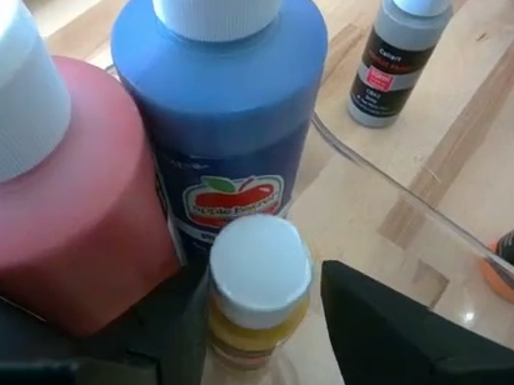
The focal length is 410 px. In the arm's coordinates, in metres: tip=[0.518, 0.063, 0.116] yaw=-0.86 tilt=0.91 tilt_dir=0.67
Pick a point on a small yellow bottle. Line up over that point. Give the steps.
Small yellow bottle: pixel (251, 326)
Where the gripper would land: (267, 275)
Error right in the image ~ -0.004 m
Error up in the image ~ -0.012 m
Image right, in the arm's axes = (cos(yaw), sin(yaw)) = (cos(-0.86), sin(-0.86)) = (0.652, -0.758)
Image up, in the arm's axes = (-sin(yaw), cos(yaw)) = (0.758, 0.652)
Move = error right * image right + error up * image up = -0.004 * (0.652, -0.758) + (-0.012) * (0.758, 0.652) = (-0.012, -0.005) m
Target = tip + move = (0.518, 0.063) + (-0.012, -0.005) = (0.506, 0.058) m
Length of the move = sqrt((-0.012)**2 + (-0.005)**2) = 0.013 m
Lined up before the move (within 0.02 m)? 0.013 < 0.02, so yes
